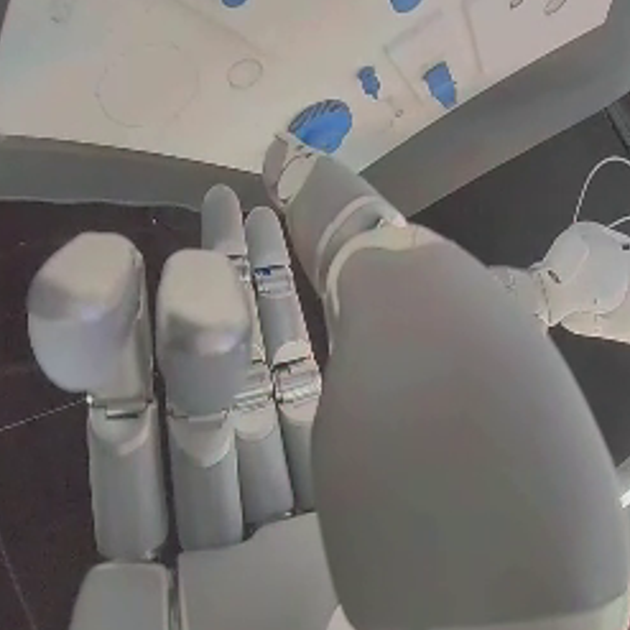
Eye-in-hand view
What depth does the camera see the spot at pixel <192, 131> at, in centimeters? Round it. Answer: Estimated at 24 centimeters.
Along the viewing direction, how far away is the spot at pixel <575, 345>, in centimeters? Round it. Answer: The spot at pixel <575, 345> sits about 90 centimeters away.
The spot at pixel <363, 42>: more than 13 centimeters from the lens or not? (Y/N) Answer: Y
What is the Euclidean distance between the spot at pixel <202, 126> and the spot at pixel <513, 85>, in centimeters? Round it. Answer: They're about 36 centimeters apart.
